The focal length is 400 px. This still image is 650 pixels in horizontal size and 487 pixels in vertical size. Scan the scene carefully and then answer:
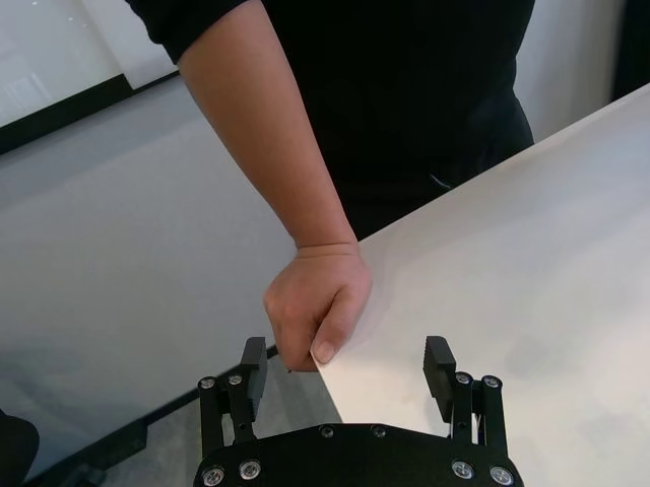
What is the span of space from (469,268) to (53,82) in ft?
3.61

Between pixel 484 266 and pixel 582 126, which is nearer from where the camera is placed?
pixel 484 266

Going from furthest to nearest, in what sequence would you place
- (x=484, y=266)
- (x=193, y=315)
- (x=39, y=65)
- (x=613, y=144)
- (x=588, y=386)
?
(x=193, y=315) → (x=39, y=65) → (x=613, y=144) → (x=484, y=266) → (x=588, y=386)

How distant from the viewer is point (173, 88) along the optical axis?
105.9 centimetres

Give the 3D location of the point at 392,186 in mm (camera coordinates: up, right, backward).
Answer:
(77, 90, -498)

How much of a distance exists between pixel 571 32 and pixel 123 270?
1688mm

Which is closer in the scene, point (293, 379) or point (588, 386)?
point (588, 386)

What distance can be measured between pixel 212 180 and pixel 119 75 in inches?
13.99

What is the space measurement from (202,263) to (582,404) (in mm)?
1205

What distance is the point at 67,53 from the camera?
0.95 meters

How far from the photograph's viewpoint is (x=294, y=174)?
30.8 centimetres

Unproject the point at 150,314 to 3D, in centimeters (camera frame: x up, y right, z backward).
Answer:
(-21.8, -55.7, -130.4)

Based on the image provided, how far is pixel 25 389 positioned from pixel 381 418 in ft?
4.82

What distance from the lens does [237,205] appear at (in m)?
1.25

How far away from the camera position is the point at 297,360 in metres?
0.31

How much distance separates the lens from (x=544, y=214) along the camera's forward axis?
0.33 meters

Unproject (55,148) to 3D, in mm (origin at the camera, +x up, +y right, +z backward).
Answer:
(258, -690, -1028)

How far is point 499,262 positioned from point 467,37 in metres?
0.21

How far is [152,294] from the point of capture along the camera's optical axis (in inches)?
50.30

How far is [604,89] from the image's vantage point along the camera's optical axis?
1.50m

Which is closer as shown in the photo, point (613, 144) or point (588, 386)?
point (588, 386)

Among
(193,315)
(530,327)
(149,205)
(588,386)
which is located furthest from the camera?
(193,315)

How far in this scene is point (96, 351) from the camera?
1.30 metres
